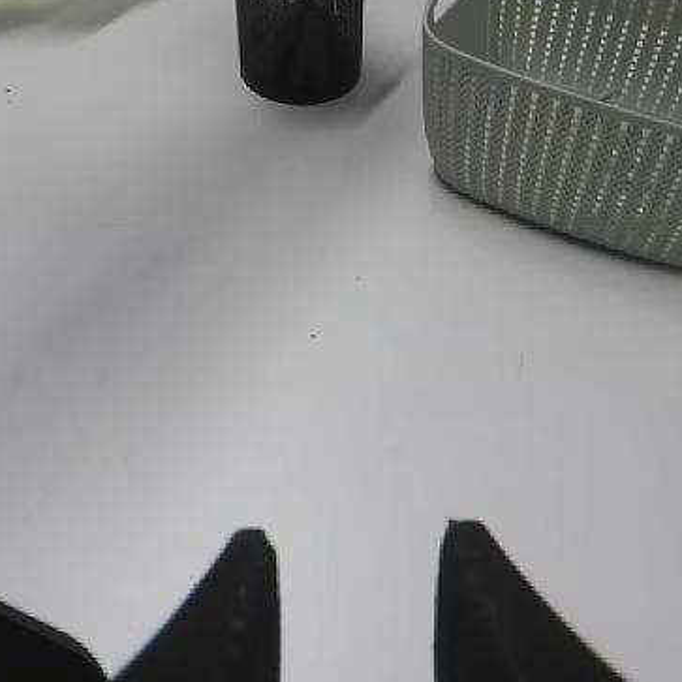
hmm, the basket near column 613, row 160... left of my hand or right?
Right.
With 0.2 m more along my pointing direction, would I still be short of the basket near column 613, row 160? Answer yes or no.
Yes.
